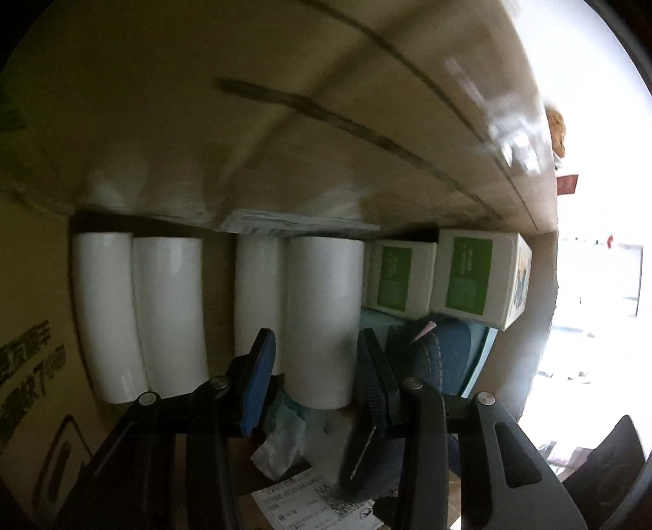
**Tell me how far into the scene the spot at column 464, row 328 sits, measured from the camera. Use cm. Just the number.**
13.7

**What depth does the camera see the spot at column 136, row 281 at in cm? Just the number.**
12.7

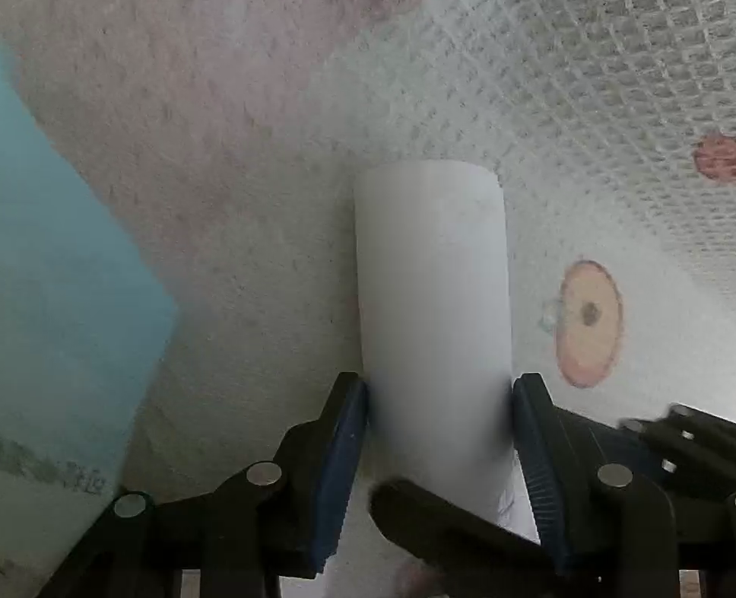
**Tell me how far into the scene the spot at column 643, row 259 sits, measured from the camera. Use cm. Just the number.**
22.9

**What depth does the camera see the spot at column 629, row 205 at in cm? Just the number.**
21.1

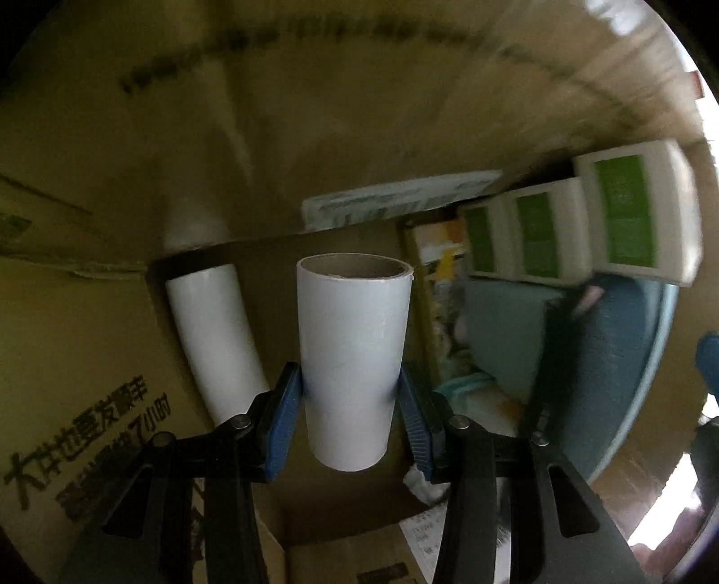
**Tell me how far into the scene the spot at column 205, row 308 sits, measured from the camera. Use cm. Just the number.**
14.1

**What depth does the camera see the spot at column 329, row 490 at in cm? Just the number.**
19.3

